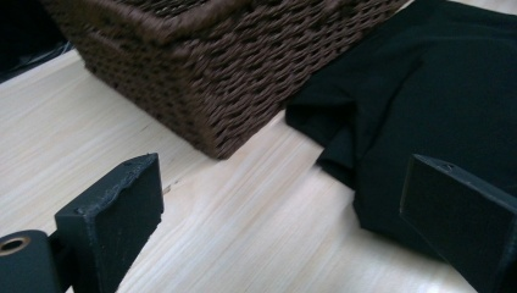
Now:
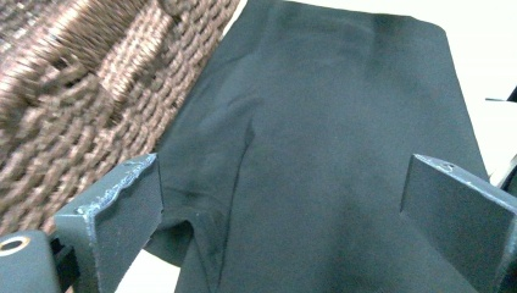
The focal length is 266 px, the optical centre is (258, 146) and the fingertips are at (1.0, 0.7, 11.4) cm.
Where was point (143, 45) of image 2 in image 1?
out of view
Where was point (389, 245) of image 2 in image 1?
out of view
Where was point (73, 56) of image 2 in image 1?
out of view
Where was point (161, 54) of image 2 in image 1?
[350, 6]
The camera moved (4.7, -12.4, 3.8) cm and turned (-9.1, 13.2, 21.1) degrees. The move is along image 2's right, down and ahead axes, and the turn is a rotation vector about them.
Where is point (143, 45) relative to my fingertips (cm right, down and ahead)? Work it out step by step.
Match in image 1: out of view, so can't triangulate
Estimated depth ≈ 18.2 cm
Right of the camera ≈ -8.0 cm
Down from the camera ≈ -7.0 cm
Offset = (right, down, depth) − fingertips = (-8.0, -7.0, 18.2) − (1.0, 0.7, 11.4) = (-9.0, -7.7, 6.8) cm
Between the fingers? no
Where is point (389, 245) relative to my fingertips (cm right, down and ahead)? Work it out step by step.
Match in image 1: out of view, so can't triangulate
Estimated depth ≈ 14.2 cm
Right of the camera ≈ 7.1 cm
Down from the camera ≈ 5.4 cm
Offset = (right, down, depth) − fingertips = (7.1, 5.4, 14.2) − (1.0, 0.7, 11.4) = (6.1, 4.7, 2.8) cm
Between the fingers? no
